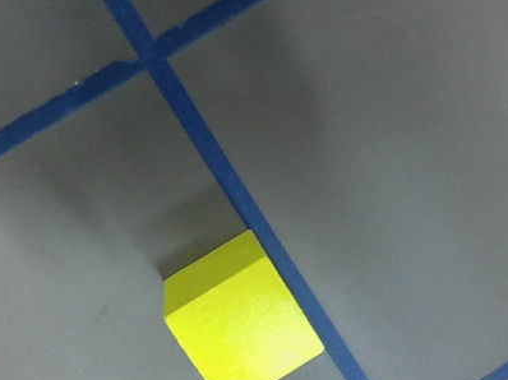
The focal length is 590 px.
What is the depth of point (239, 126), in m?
0.274
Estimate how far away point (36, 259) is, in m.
0.271
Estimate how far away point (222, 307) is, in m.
0.237
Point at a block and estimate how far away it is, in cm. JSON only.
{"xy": [232, 315], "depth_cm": 23.9}
